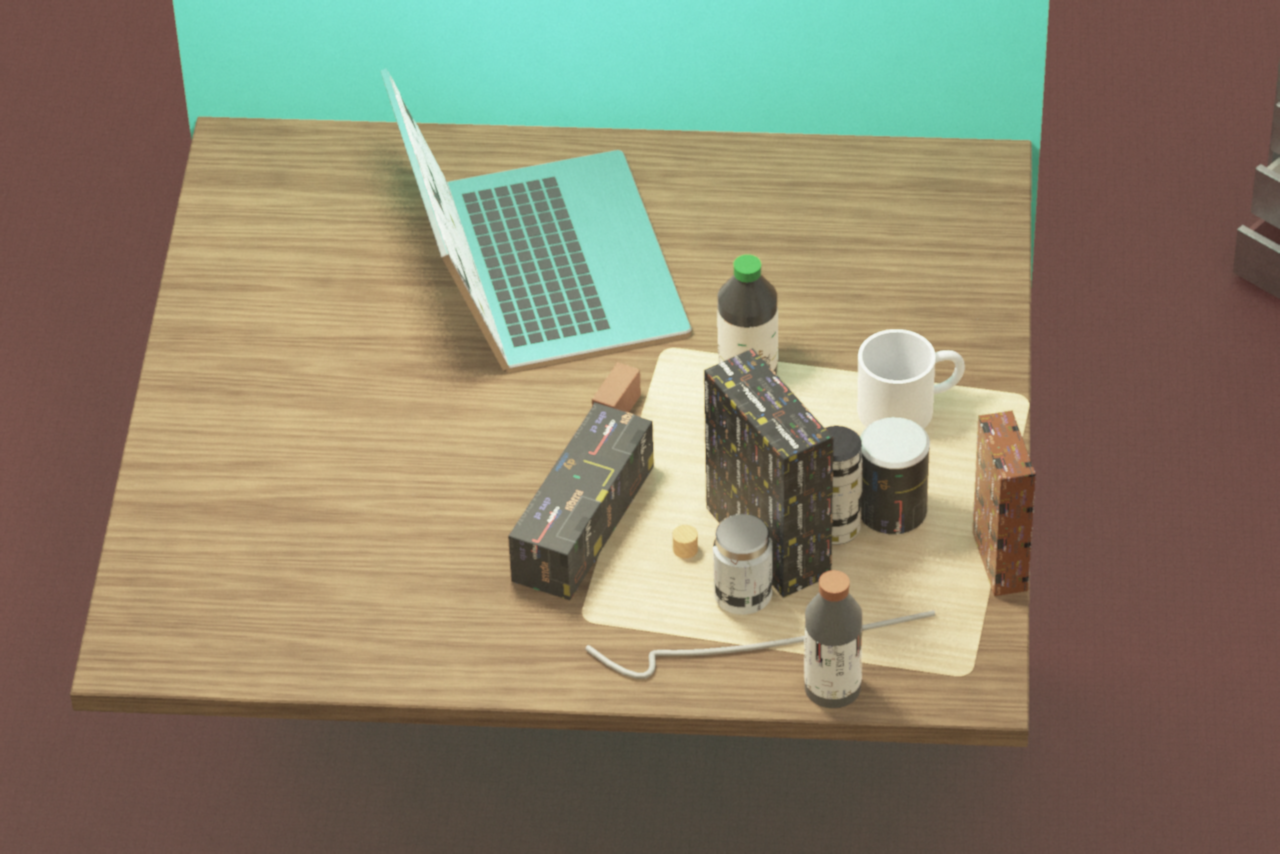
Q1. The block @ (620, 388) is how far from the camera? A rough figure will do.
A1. ~4.5m

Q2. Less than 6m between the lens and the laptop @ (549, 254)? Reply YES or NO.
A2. YES

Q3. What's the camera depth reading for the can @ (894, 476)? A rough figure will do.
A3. ~4.3m

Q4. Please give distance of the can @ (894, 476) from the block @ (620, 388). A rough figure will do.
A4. ~0.4m

